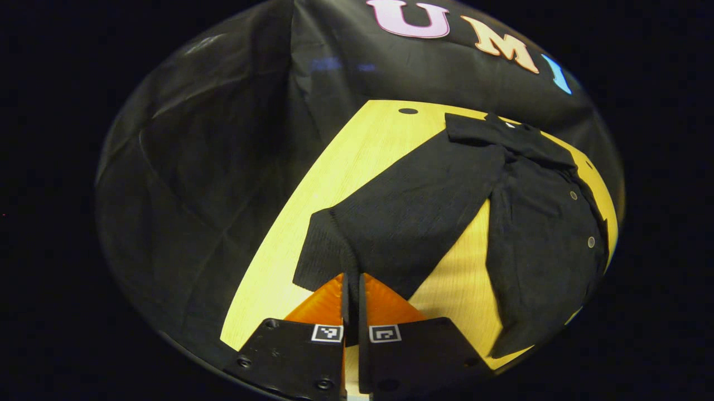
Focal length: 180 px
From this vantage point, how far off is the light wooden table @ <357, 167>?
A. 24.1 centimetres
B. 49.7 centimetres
A
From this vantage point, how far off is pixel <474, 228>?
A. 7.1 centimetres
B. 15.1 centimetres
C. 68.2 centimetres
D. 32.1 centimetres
B
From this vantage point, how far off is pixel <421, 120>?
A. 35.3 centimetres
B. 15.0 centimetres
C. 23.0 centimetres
A
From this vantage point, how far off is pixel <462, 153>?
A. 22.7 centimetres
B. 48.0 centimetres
A
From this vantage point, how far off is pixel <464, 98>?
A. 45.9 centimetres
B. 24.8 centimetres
A
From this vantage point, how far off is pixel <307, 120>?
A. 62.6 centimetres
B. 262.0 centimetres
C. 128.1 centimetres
A
